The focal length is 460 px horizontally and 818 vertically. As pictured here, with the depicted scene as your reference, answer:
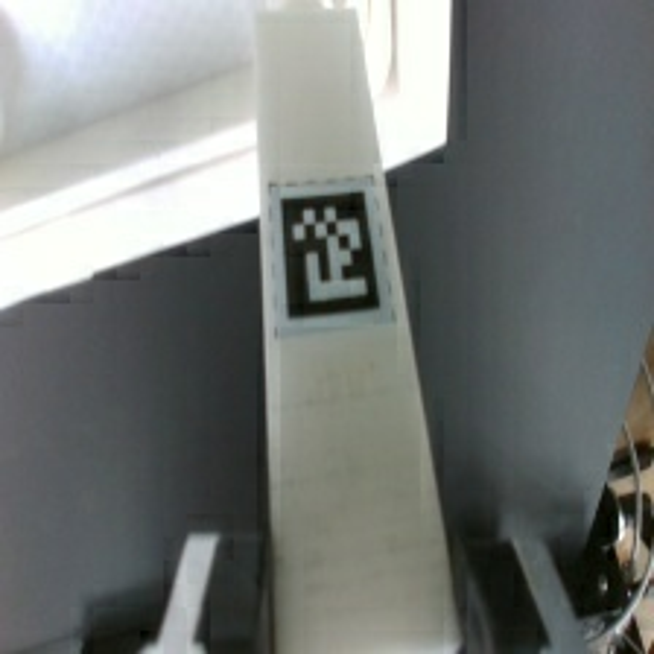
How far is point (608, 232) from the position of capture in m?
0.296

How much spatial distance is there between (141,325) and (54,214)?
81 mm

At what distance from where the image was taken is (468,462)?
0.396m

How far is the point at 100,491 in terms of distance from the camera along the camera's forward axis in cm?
35.4

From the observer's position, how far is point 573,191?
0.277m

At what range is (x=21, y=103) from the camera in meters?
0.213

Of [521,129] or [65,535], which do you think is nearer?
[521,129]

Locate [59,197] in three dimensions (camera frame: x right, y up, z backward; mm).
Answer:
(-121, 31, -206)

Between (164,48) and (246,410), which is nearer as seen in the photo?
(164,48)

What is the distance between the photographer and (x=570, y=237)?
29.4 centimetres

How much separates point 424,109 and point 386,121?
0.057 ft

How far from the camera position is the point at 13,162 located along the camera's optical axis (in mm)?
220

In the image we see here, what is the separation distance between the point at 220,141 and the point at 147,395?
0.153 meters

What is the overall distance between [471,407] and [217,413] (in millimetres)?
193

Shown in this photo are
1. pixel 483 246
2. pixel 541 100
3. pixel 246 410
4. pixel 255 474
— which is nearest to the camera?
pixel 541 100

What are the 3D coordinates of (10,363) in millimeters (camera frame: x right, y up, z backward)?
(-199, -14, -286)

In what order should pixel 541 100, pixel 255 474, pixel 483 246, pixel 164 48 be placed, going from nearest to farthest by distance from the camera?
1. pixel 164 48
2. pixel 541 100
3. pixel 483 246
4. pixel 255 474

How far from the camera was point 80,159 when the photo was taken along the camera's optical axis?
212mm

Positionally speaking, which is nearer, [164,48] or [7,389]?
[164,48]

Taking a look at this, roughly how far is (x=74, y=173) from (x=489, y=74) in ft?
0.660

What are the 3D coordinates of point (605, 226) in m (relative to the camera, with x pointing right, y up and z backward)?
(0.173, 0.034, -0.293)

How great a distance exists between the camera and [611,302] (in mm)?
325

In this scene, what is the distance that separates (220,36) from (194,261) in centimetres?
8.4
